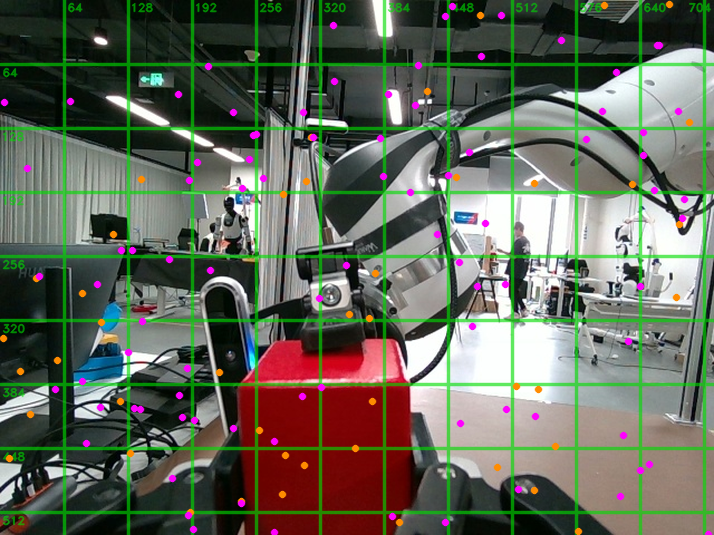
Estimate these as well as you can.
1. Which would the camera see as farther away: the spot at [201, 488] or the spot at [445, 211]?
The spot at [445, 211].
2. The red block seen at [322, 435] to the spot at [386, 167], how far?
30 cm.
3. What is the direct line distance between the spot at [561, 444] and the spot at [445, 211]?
84 cm.
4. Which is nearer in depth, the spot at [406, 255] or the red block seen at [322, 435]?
The red block seen at [322, 435].
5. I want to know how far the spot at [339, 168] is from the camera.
39 cm.
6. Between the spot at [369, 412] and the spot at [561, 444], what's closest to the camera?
The spot at [369, 412].
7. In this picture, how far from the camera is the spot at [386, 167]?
38 cm.
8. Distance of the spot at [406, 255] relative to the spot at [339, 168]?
10 cm.
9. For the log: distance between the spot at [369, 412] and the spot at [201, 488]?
5 cm.
